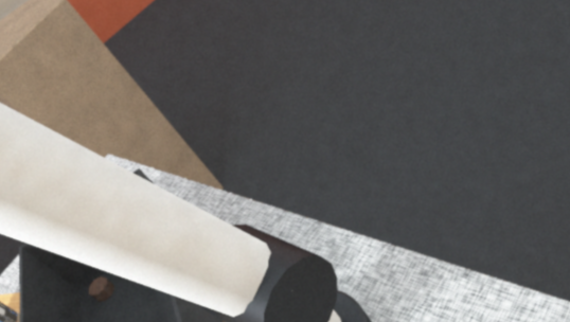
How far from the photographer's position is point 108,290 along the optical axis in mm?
870

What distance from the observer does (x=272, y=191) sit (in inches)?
85.86

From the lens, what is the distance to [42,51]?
5.745 ft

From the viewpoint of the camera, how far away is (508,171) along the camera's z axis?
69.37 inches

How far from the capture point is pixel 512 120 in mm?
1886

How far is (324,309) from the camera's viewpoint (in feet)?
1.816

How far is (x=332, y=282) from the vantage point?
553 mm
